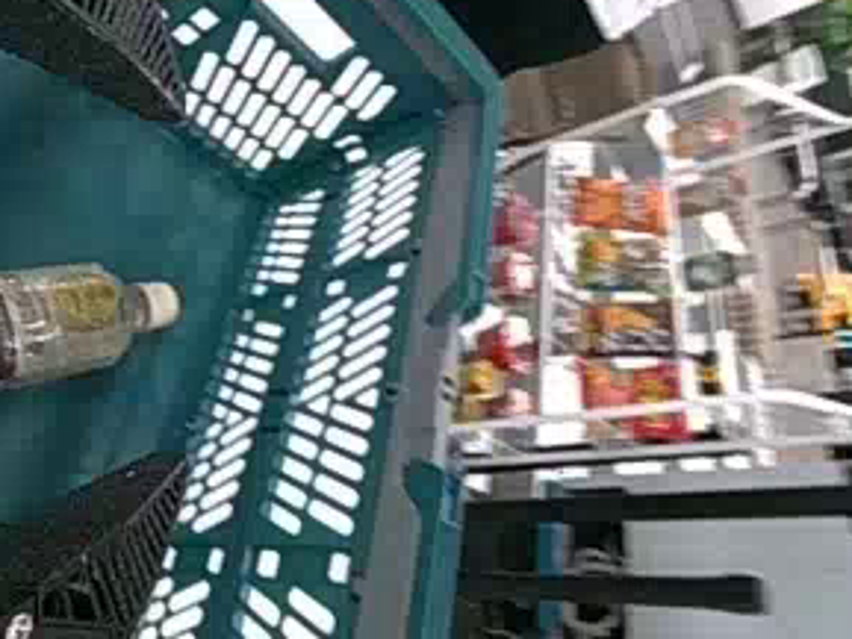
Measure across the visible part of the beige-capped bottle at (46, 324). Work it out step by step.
Physical size ≈ 6.1 cm
Endpoints: (40, 270), (52, 378)
Size in pixels = √((52 - 40)² + (378 - 270)²) = 109 px
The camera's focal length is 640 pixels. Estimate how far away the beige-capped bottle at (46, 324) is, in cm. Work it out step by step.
Depth = focal length × physical size / size in pixels = 640 × 6.1 / 109 = 35.8 cm
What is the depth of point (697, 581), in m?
1.336
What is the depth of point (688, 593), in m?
1.330
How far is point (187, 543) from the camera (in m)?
0.386
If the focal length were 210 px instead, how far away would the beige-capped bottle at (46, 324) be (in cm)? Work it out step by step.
Depth = focal length × physical size / size in pixels = 210 × 6.1 / 109 = 11.8 cm
